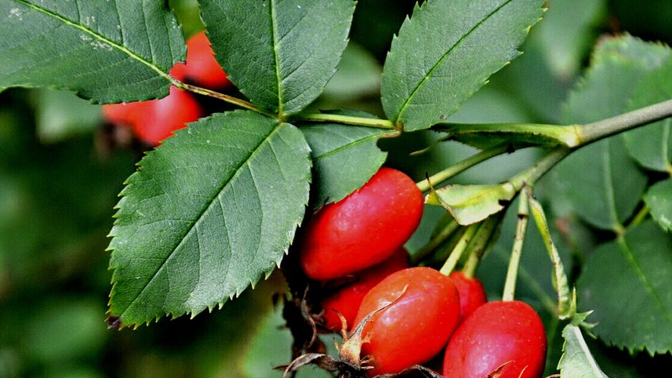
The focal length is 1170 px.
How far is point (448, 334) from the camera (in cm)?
16.4
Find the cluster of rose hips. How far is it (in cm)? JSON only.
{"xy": [411, 314], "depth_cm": 15.9}
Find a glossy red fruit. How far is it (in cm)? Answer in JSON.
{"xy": [361, 227], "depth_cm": 16.2}
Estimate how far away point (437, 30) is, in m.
0.168
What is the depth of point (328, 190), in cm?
16.5
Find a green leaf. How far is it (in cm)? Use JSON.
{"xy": [207, 216], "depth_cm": 15.9}
